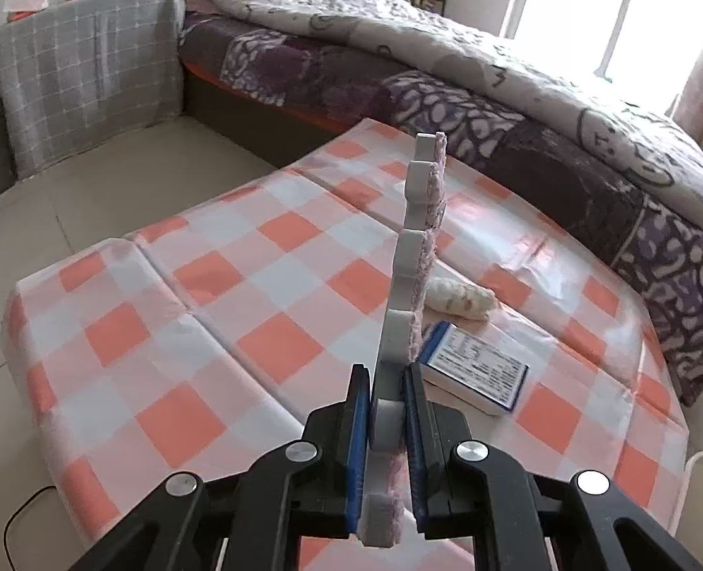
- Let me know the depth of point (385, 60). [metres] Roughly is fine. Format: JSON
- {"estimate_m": 0.78}
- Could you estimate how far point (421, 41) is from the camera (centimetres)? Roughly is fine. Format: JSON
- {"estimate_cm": 74}
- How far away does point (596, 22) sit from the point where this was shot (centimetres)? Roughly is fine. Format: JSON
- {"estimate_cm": 173}
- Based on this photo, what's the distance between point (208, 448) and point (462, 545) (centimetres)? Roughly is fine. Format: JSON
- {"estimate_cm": 20}
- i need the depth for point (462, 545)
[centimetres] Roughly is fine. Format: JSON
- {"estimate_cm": 23}
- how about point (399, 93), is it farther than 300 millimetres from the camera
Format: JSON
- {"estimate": true}
